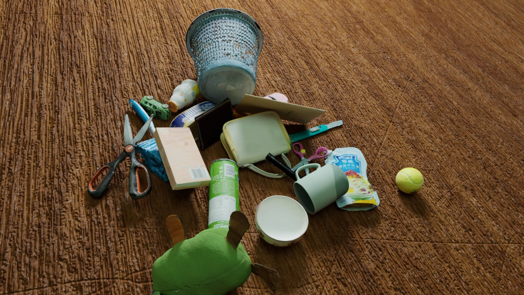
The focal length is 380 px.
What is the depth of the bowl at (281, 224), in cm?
80.9
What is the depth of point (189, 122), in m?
0.95
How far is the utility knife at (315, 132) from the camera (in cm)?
106.0
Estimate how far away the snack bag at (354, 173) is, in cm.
95.2
